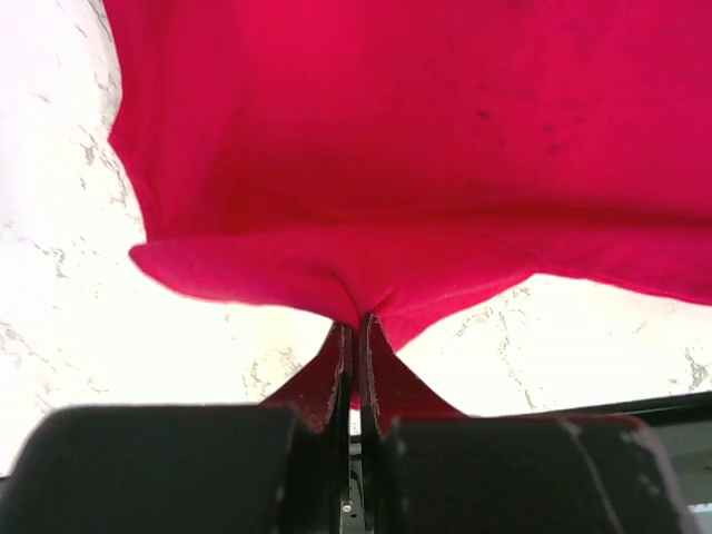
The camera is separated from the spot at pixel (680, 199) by 11.8 inches.
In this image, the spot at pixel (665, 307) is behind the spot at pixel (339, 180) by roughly 2.3 inches.
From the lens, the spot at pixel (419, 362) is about 14.3 inches away.
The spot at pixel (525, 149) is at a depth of 11.2 inches.
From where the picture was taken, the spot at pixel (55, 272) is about 12.6 inches away.
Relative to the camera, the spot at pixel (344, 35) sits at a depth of 9.9 inches.
